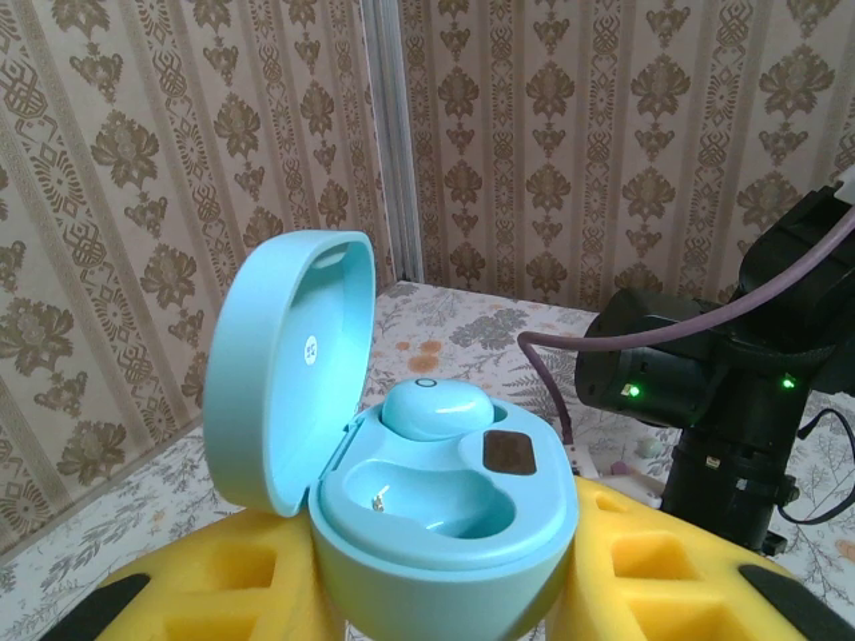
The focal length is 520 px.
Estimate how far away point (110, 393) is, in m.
0.535
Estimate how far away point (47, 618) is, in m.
0.392
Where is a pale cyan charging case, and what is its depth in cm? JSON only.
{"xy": [473, 521], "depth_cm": 7.6}
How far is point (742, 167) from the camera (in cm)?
63.0
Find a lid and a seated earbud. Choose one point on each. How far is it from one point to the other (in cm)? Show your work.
Lid: at (318, 277), depth ~ 9.2 cm
Seated earbud: at (422, 407), depth ~ 9.2 cm
Offset in the image plane ~ 2.9 cm
Depth offset = 9.2 - 9.2 = 0.0 cm
Distance = sqrt(offset in the image plane**2 + depth offset**2) = sqrt(2.9**2 + 0.0**2) = 2.9 cm
